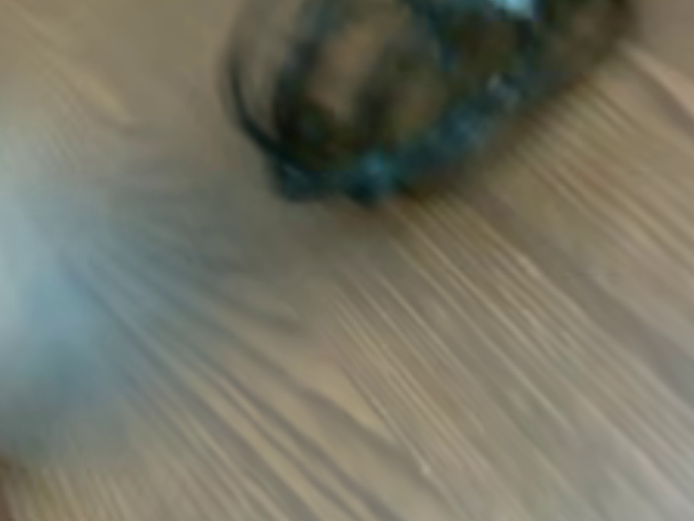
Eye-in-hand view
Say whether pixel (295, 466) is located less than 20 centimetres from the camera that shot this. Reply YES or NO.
NO.
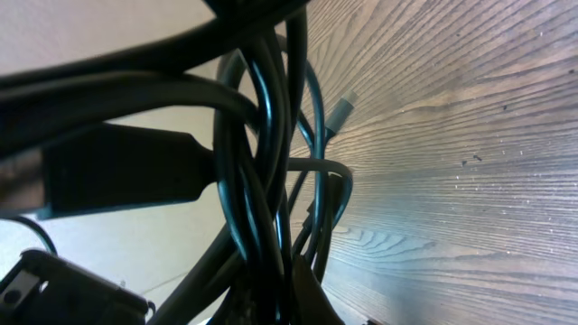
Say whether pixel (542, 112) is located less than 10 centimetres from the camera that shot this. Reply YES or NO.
NO.
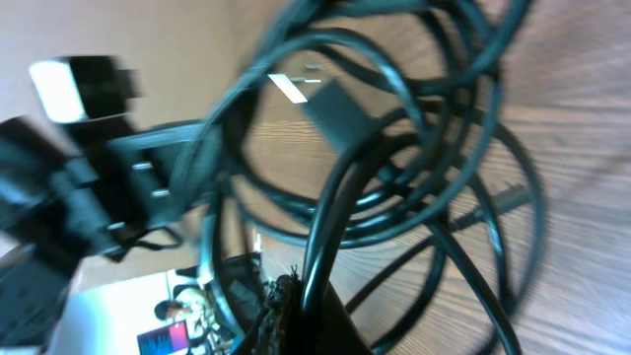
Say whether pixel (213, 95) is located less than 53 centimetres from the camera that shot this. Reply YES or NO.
NO.
